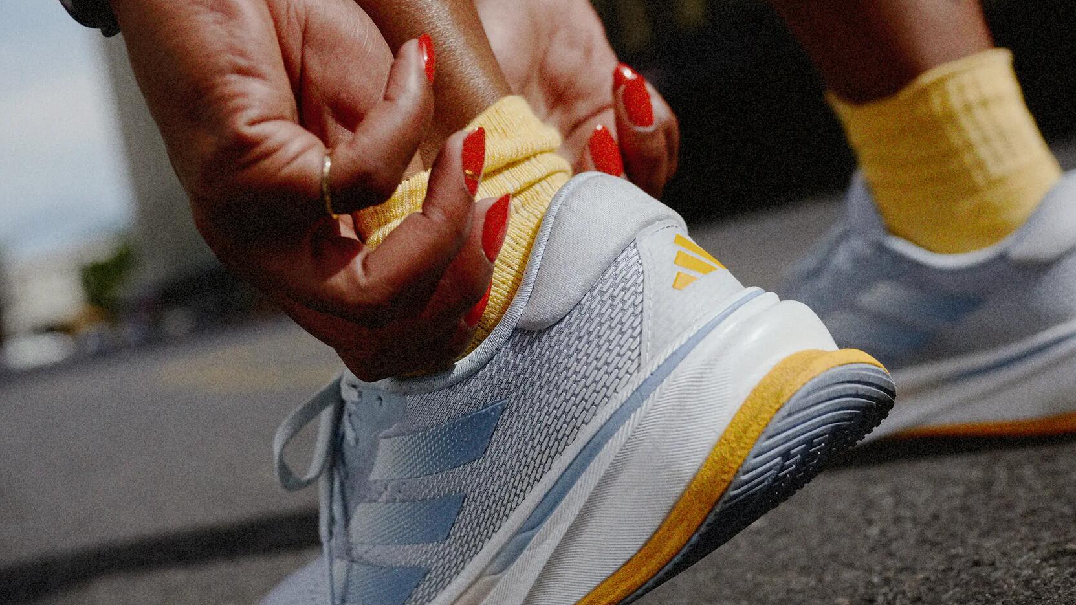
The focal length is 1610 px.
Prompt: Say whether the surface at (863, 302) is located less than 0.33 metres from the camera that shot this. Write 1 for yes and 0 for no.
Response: 0

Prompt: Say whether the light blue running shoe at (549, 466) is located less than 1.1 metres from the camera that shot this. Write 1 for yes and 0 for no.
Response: 1

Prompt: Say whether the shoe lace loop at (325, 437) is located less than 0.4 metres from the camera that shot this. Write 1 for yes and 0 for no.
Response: 0

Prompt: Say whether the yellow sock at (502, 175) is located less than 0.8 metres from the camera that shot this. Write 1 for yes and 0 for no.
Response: 1

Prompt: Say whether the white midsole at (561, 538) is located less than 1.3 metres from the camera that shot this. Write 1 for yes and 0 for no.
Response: 1

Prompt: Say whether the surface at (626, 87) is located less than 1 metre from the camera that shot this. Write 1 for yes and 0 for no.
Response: 1

